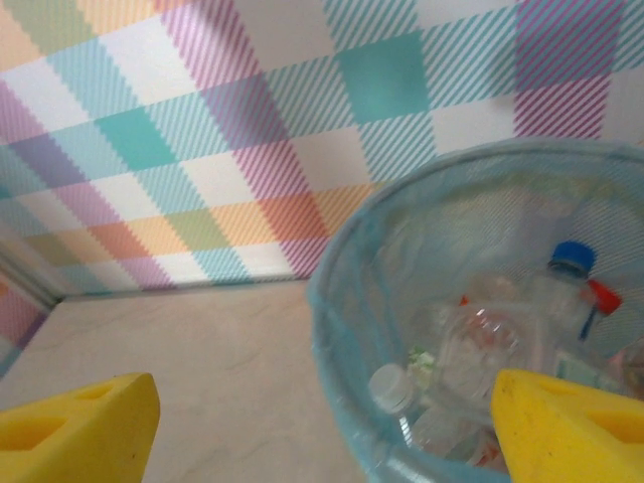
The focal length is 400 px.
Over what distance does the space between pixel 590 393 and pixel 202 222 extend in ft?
2.041

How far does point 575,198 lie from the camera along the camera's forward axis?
0.304m

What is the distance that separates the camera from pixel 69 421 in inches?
2.68

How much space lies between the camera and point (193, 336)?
66.7 cm

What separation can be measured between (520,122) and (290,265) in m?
0.407

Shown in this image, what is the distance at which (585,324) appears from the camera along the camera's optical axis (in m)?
0.316

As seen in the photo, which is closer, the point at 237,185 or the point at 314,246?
the point at 237,185

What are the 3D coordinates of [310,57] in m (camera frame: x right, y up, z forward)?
(-0.007, 0.201, 0.428)

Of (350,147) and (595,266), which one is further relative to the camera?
(350,147)

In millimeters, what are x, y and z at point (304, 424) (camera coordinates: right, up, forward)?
(-16, -230, 500)

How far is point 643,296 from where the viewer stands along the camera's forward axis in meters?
0.294

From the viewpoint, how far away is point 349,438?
20.0cm

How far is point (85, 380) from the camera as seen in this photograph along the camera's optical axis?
0.671 m

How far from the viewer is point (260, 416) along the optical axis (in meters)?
0.526

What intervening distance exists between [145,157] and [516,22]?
0.487 meters

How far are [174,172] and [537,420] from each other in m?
0.581

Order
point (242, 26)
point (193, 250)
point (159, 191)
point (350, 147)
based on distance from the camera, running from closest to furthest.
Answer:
point (242, 26) → point (350, 147) → point (159, 191) → point (193, 250)
